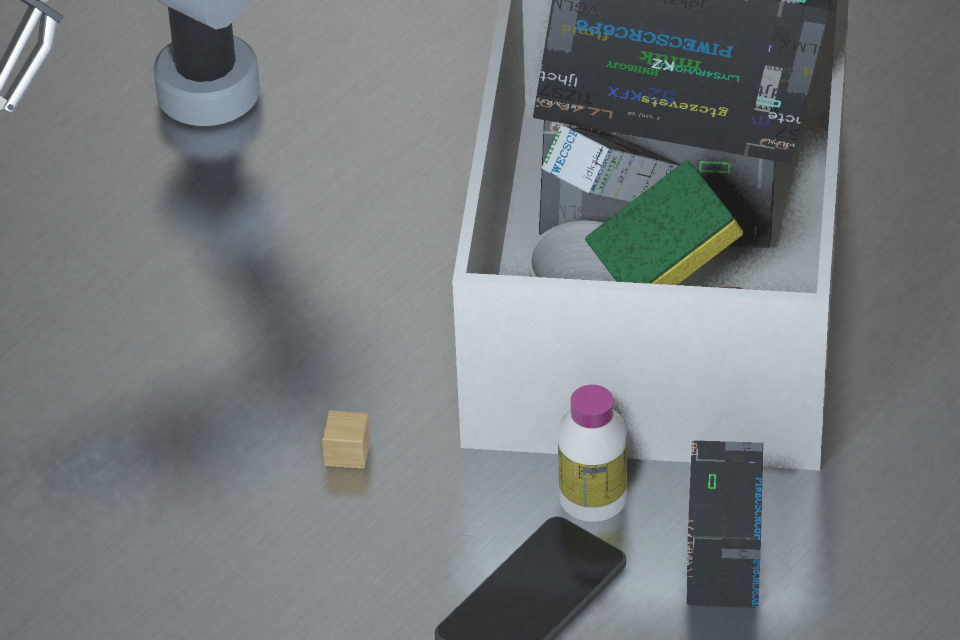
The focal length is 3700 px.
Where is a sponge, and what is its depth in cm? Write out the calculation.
Location: (665, 231)
Edge pixels: (612, 275), (716, 195)
Span in pixels = sqrt((716 - 612)**2 + (275 - 195)**2) = 131 px
Physical span ~ 9.4 cm
Depth = focal length * physical span / span in pixels = 3700 * 9.4 / 131 = 265.5 cm
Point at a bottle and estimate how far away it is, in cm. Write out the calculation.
Location: (592, 456)
Edge pixels: (558, 453), (626, 453)
Span in pixels = 626 - 558 = 68 px
Physical span ~ 4.8 cm
Depth = focal length * physical span / span in pixels = 3700 * 4.8 / 68 = 261.2 cm
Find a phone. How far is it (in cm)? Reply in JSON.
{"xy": [537, 587], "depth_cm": 257.5}
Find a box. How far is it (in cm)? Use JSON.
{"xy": [605, 164], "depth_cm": 266.9}
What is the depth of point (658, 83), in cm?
267.3
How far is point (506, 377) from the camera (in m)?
2.624
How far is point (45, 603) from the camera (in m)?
2.588
